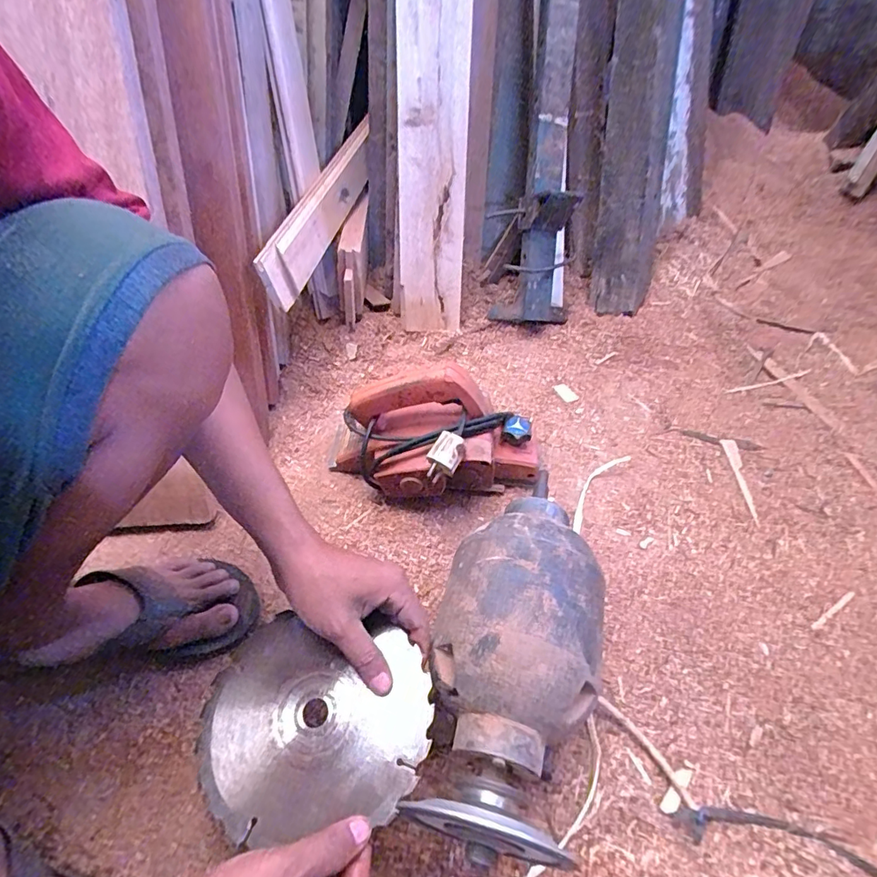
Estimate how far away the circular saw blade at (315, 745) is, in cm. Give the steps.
Edge pixels: (288, 611), (288, 844)
Physical span ≈ 17.7 cm
Span in the image = 844 − 611 = 233 px
Focal length ≈ 510 px
Distance from the camera = focal length × physical span / span in the image = 510 × 17.7 / 233 = 38.7 cm
